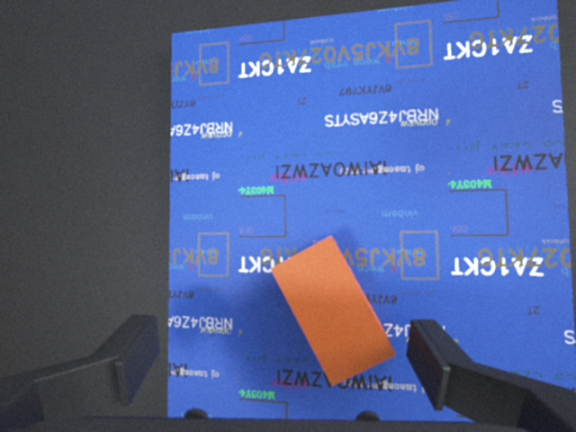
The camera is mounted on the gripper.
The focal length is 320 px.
Checking: how far is the book at <381, 175> from my camera right now?
[A] 22 cm [B] 14 cm
Answer: [B]
The point at <515, 281> vs the point at <209, 88>: is the first one farther from the camera?
[A] Yes [B] No
Answer: [B]
Where along the depth axis is the block at <333, 311>, counting from the camera?
[A] 6 cm [B] 12 cm
Answer: [B]
